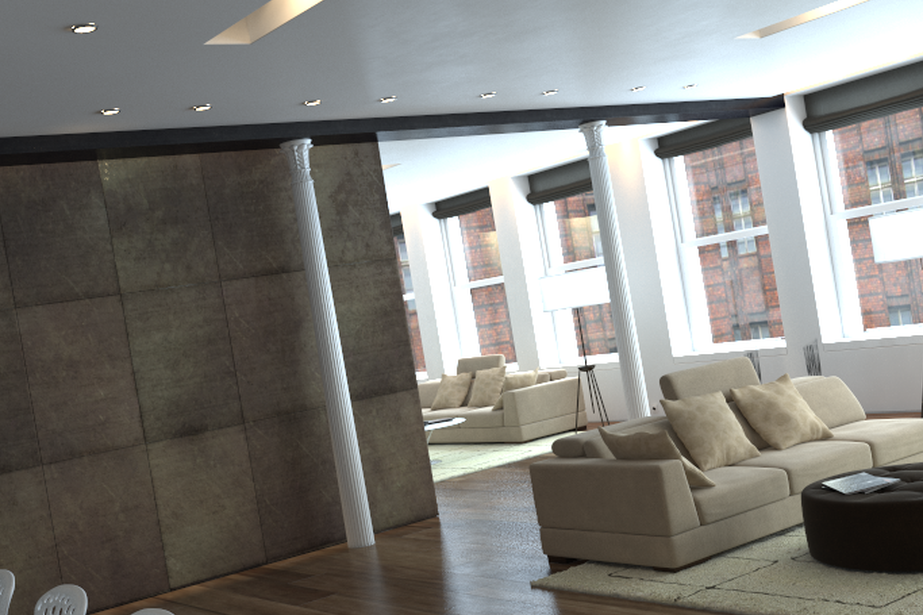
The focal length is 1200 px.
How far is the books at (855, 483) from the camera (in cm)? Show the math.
Endpoints: (823, 485), (897, 479)
Actual size ≈ 36.8 cm
Apparent size = √((897 - 823)² + (485 - 479)²) = 74 px
Distance from the camera = focal length · actual size / apparent size = 1200 · 36.8 / 74 = 596.8 cm
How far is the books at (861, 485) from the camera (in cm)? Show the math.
Endpoints: (823, 486), (900, 479)
Actual size ≈ 37.9 cm
Apparent size = √((900 - 823)² + (486 - 479)²) = 77 px
Distance from the camera = focal length · actual size / apparent size = 1200 · 37.9 / 77 = 590.6 cm
